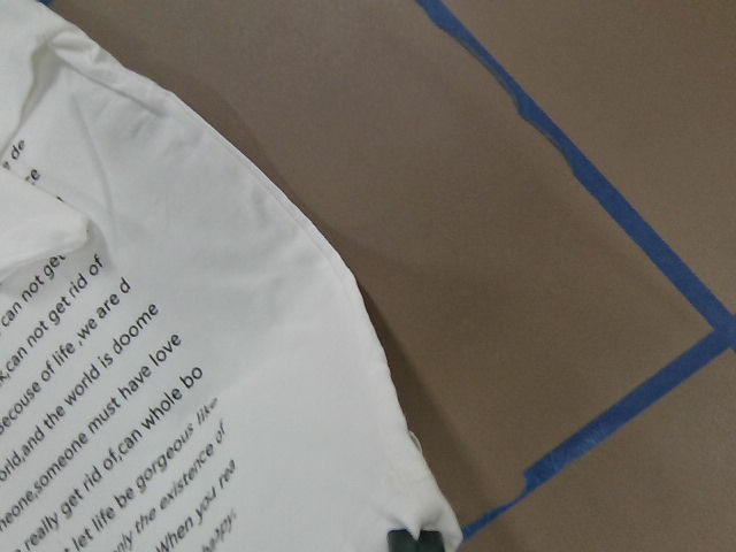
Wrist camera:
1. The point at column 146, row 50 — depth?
313 mm
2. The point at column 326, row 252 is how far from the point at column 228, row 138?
88 mm
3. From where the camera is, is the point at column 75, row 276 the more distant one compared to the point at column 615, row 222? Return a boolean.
True
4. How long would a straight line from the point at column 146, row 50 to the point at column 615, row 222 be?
278 mm
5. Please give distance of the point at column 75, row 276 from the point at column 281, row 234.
133 mm
